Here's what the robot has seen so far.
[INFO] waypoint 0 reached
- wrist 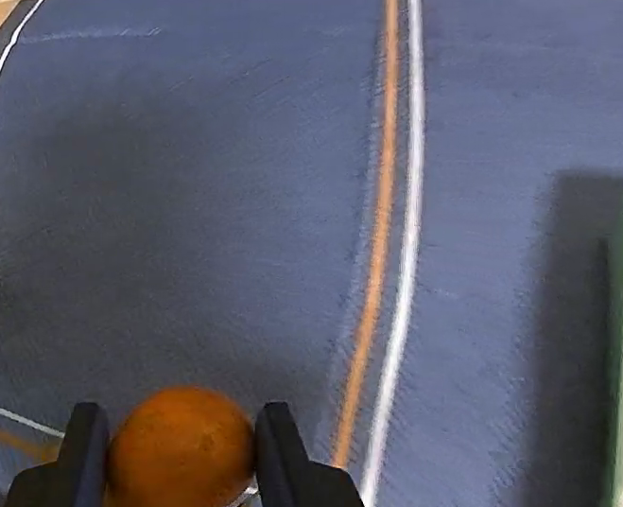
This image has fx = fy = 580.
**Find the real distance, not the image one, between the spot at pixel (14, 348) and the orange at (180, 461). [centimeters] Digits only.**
11.2

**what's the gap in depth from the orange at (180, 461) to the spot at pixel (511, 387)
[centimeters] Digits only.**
5.4

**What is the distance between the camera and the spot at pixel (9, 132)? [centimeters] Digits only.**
23.3

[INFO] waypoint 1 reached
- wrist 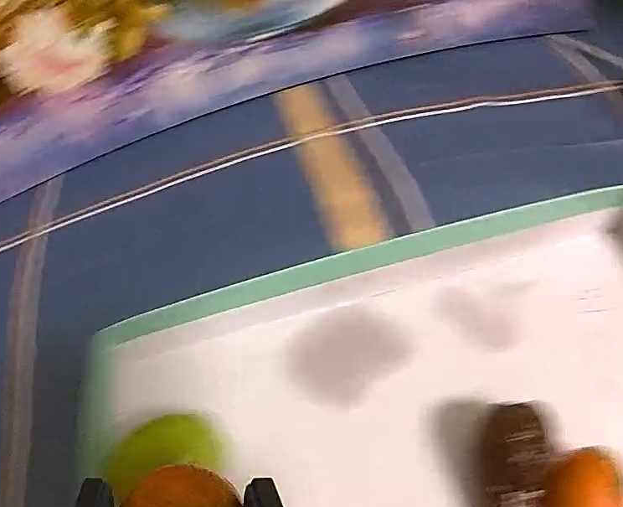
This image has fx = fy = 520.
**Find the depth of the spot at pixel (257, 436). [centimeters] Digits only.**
21.2

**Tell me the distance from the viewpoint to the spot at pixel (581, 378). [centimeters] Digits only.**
20.5

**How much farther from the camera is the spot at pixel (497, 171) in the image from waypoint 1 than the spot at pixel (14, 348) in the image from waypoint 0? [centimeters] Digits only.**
10.4

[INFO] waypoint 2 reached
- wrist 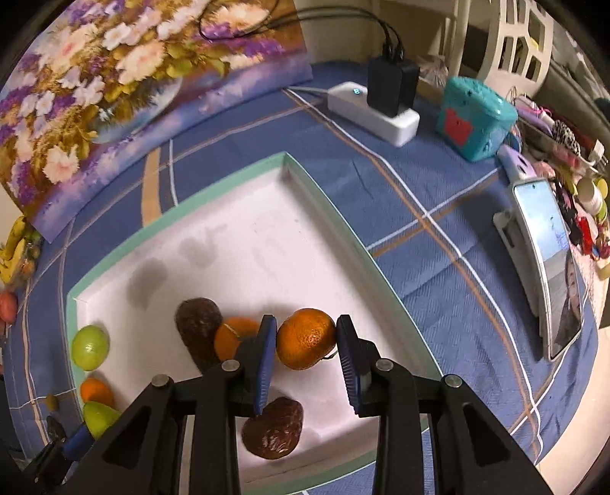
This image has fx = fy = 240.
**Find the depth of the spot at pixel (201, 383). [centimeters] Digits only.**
6.4

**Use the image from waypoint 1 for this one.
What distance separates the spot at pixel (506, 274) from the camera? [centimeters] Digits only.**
24.5

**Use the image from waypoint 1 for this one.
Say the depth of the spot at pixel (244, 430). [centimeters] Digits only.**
21.5

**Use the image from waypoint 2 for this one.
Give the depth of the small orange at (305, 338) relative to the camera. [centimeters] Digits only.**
10.8

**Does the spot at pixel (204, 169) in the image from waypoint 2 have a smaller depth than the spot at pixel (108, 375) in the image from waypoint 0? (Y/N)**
N

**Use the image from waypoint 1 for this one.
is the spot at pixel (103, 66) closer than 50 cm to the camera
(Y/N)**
Y

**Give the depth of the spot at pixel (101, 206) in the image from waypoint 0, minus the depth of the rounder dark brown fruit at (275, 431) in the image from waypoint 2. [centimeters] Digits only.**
9.9

